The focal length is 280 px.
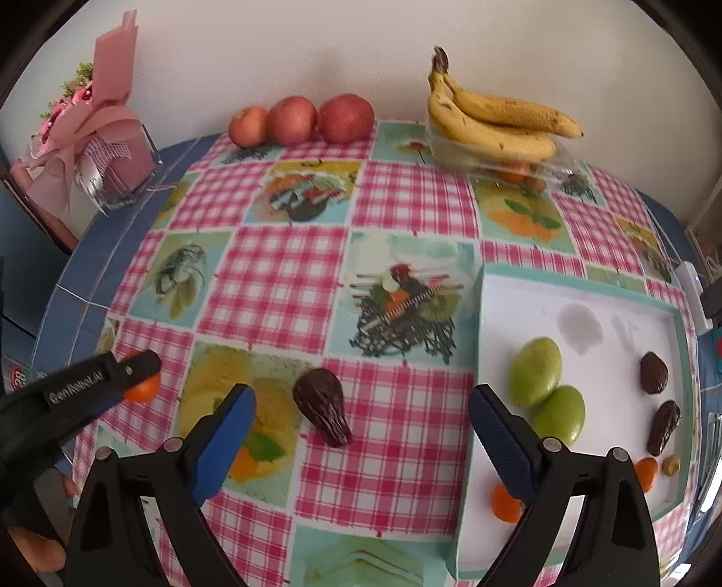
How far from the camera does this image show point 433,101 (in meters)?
0.219

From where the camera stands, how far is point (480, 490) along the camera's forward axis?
0.481ft

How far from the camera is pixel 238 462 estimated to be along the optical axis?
0.168 metres

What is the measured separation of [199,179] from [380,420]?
0.387m

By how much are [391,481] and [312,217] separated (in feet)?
0.780

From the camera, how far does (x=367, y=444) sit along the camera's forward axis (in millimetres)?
172

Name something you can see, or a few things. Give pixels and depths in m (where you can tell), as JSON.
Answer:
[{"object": "white tray", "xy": [500, 444], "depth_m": 0.076}, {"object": "dark wrinkled fruit", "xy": [323, 407], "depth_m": 0.158}, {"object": "clear plastic box", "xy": [548, 174]}, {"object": "pink bow", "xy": [96, 126]}, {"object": "small brown fruit", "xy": [671, 464]}]

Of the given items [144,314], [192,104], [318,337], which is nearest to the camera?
[318,337]

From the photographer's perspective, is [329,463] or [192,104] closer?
[329,463]

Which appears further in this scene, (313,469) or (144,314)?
(144,314)

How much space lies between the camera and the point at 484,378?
0.595ft

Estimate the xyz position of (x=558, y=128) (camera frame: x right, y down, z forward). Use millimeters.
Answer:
(235, -216, 209)

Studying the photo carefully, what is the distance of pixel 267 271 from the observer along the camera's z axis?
0.239 metres

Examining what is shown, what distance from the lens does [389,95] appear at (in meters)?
0.320

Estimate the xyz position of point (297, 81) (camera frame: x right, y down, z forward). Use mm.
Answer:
(-98, -356, 314)

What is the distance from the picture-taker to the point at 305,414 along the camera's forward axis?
162mm

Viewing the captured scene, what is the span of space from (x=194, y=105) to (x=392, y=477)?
2.051 feet

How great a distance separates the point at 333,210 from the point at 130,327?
0.839ft
